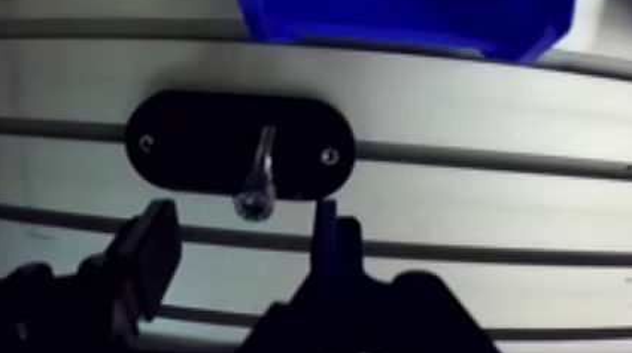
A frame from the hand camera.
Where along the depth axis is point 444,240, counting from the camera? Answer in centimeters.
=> 27.1 cm
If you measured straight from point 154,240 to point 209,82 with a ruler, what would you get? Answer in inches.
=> 4.4 in
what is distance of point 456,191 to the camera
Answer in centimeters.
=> 26.1 cm
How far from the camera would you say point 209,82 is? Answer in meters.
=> 0.249 m
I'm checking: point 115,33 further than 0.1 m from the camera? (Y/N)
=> Y
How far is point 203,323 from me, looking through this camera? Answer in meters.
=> 0.299 m
